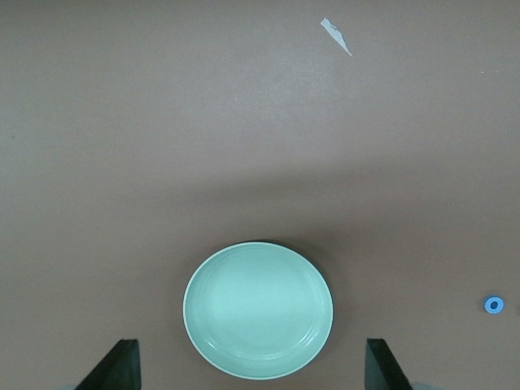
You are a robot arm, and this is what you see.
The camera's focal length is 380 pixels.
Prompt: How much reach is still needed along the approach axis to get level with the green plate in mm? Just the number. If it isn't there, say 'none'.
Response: 355

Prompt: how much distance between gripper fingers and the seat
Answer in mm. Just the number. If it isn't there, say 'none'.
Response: none

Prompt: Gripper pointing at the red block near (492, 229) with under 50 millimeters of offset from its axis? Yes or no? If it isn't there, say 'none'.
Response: none

